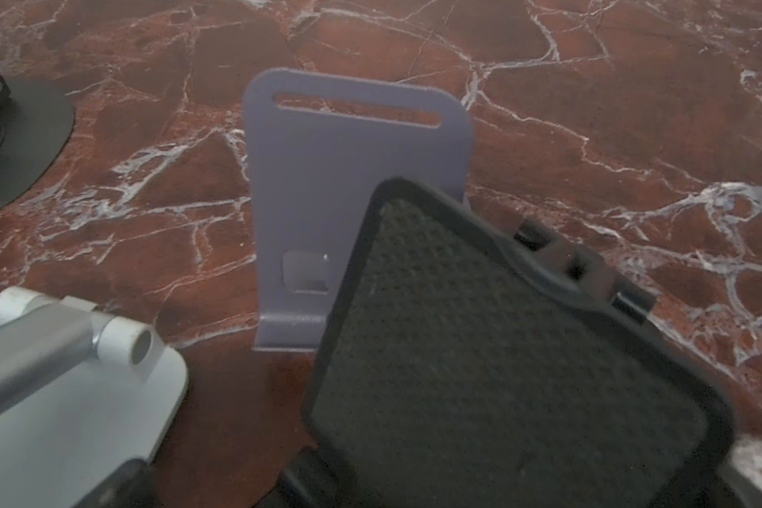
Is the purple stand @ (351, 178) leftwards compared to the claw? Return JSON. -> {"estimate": true}
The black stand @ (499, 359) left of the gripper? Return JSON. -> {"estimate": false}
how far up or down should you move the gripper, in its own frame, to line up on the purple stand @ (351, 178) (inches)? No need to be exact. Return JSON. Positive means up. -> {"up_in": 1}
